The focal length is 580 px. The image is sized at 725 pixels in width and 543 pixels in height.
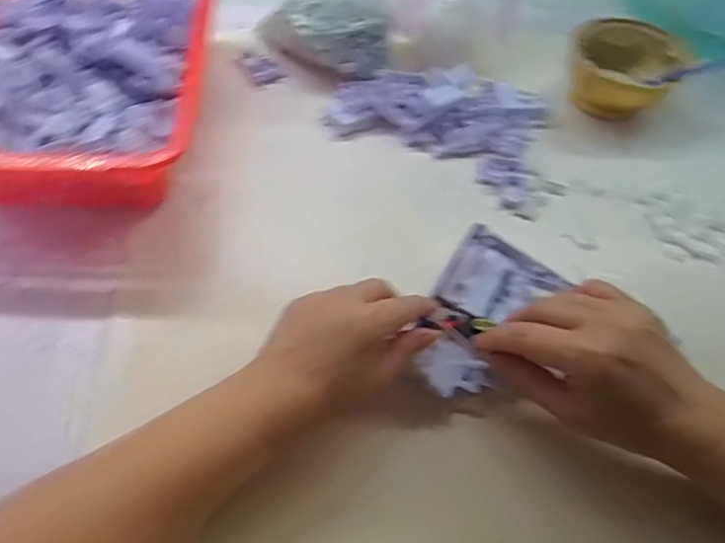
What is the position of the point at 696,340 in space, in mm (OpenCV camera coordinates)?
(248, 50, 504)

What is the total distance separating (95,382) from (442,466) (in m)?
0.238

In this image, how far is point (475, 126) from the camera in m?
0.545

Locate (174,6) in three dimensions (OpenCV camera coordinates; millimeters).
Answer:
(-166, -234, 479)

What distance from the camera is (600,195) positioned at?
53.0cm

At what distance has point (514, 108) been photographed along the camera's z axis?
1.810 feet

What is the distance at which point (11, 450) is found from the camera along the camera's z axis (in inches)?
14.03

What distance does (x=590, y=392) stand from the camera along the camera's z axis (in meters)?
0.357

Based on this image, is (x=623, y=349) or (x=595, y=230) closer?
(x=623, y=349)

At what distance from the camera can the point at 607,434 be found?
364 mm

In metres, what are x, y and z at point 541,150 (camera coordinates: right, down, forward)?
(0.153, -0.109, 0.547)

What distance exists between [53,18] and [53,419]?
357 mm

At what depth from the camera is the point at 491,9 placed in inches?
22.71

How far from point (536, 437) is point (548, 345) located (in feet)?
0.266

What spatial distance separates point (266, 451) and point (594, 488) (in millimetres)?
206

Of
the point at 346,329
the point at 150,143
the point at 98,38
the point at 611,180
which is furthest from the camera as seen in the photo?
the point at 611,180

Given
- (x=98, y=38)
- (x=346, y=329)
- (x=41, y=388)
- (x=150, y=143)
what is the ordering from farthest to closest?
(x=98, y=38), (x=150, y=143), (x=41, y=388), (x=346, y=329)

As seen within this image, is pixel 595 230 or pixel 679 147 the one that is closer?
pixel 595 230

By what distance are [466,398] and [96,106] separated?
0.368 meters

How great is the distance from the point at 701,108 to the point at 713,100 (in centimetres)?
1.3

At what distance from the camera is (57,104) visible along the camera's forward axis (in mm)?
440

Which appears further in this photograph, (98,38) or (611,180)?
(611,180)

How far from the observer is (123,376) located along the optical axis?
0.392 metres
